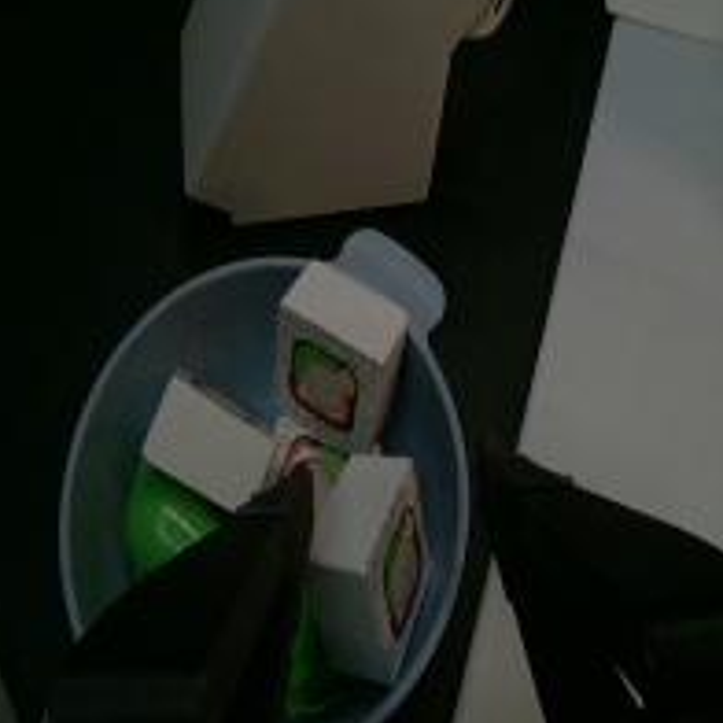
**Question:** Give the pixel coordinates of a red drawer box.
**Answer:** Not visible.

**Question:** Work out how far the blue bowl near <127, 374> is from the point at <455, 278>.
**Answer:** 13.4 cm.

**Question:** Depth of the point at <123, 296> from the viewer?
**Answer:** 24.2 cm.

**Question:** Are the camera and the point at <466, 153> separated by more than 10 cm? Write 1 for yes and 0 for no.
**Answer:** 1

